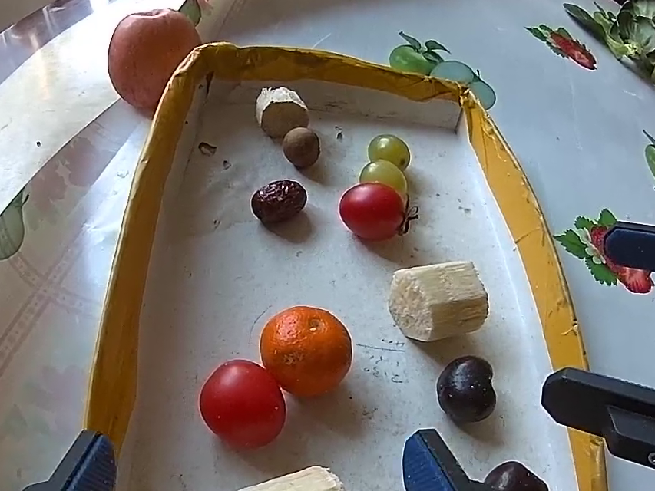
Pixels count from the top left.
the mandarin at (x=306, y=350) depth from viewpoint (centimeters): 17.1
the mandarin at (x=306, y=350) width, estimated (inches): 1.3
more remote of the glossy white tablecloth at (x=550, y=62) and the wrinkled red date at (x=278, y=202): glossy white tablecloth
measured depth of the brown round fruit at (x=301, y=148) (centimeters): 25.3
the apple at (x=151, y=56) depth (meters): 0.271
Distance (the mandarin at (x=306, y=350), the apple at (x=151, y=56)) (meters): 0.223
